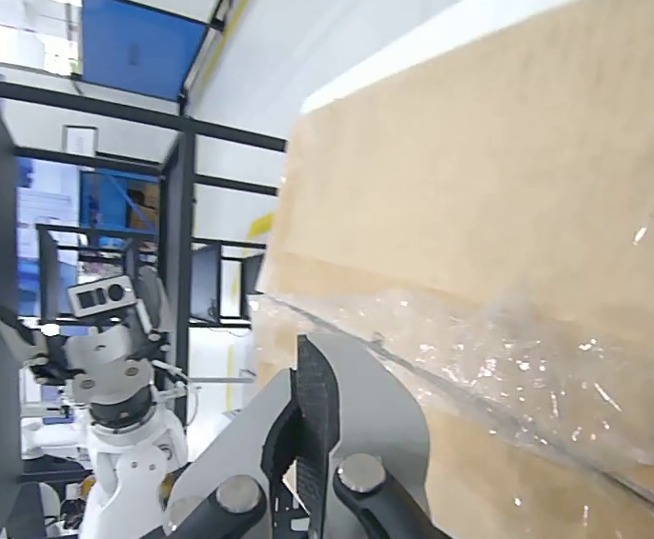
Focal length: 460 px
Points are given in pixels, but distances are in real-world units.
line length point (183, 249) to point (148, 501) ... 49.4cm
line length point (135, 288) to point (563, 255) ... 44.1cm
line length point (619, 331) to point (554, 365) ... 2.0cm
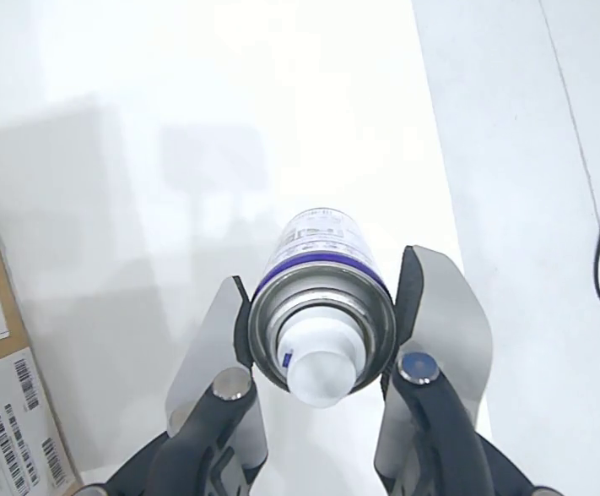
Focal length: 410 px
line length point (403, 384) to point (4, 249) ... 28.5cm
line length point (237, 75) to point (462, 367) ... 22.9cm
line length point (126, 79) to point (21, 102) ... 6.7cm
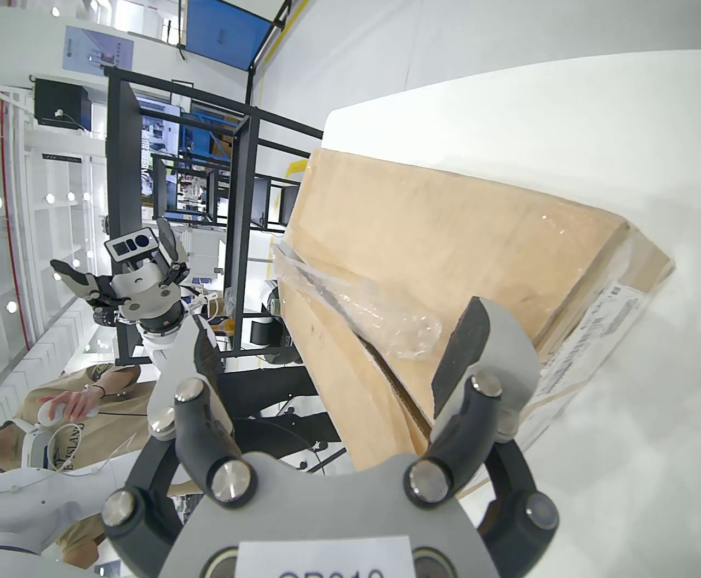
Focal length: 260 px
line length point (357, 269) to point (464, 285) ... 9.6cm
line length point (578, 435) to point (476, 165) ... 28.8cm
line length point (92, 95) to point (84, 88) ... 14.8cm
